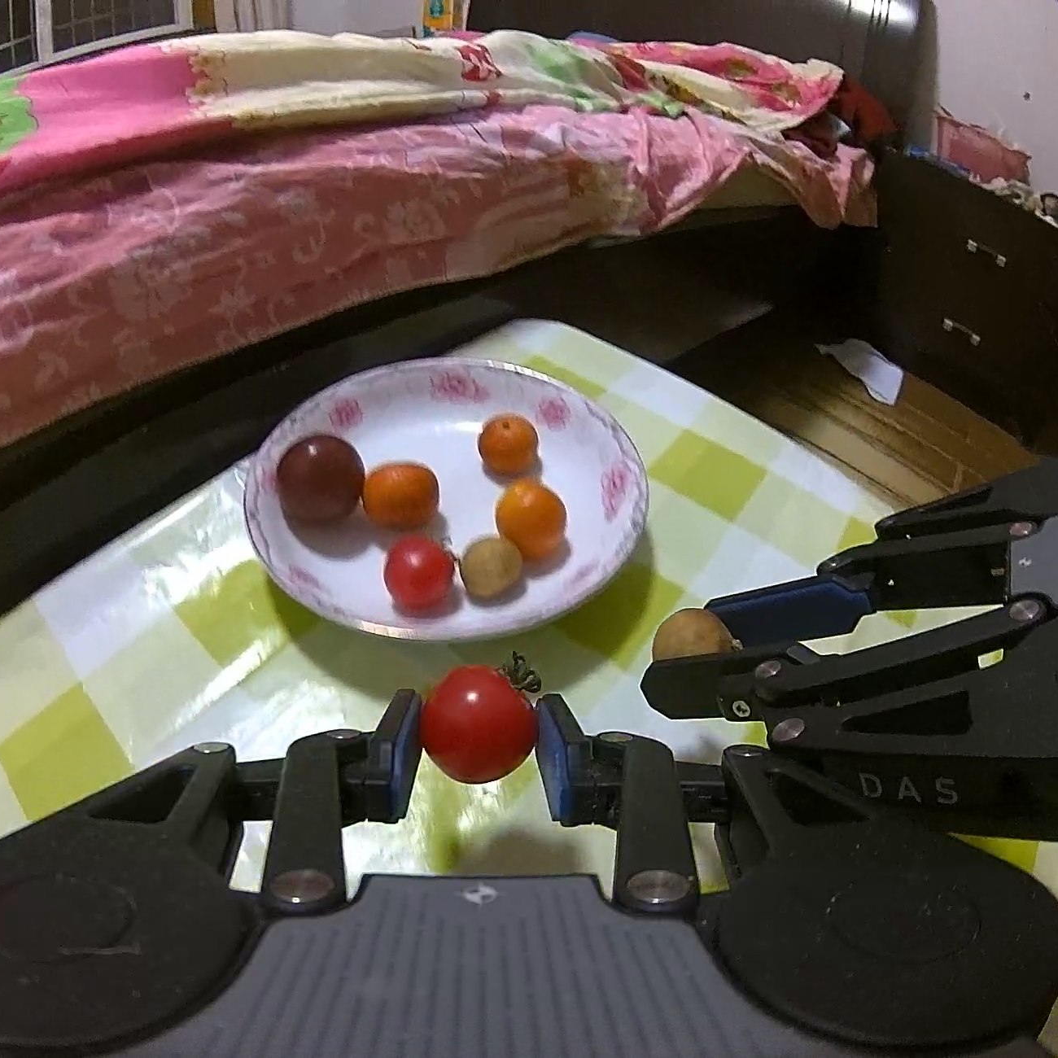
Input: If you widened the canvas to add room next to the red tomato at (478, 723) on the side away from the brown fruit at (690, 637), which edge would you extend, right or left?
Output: left
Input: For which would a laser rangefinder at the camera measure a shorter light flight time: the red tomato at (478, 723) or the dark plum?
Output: the red tomato
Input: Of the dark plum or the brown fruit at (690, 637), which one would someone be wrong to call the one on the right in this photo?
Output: the dark plum
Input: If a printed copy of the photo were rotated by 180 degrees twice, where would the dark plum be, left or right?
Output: left
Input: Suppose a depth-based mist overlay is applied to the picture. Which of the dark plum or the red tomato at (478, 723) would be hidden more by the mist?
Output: the dark plum
